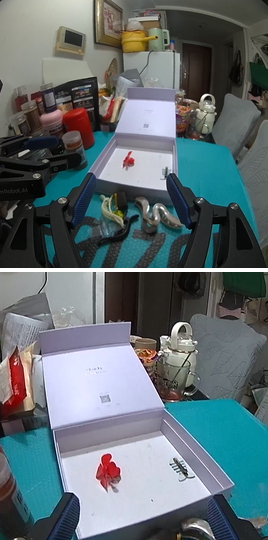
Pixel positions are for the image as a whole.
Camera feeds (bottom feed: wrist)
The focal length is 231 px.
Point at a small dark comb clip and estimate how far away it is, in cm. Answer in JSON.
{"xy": [182, 469], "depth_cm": 39.1}
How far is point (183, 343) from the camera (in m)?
0.608
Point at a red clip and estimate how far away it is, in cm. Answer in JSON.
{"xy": [107, 471], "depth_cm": 35.7}
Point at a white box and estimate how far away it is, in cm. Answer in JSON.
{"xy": [218, 471], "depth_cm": 33.2}
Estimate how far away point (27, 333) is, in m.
0.499
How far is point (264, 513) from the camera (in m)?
0.322
